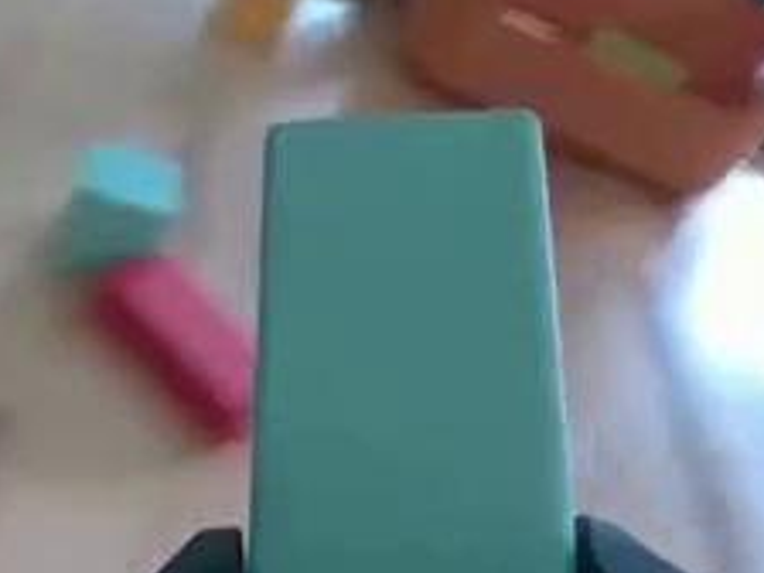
If air were blown at the red block at (158,312) from the photo's middle outward, which way would the red block at (158,312) be pushed, right or left?
A. left B. right
Answer: A.
Scanning the photo from top to bottom, which of the red block at (158,312) or the teal cube at (127,206) would you reach last?
A. the teal cube B. the red block
Answer: B.
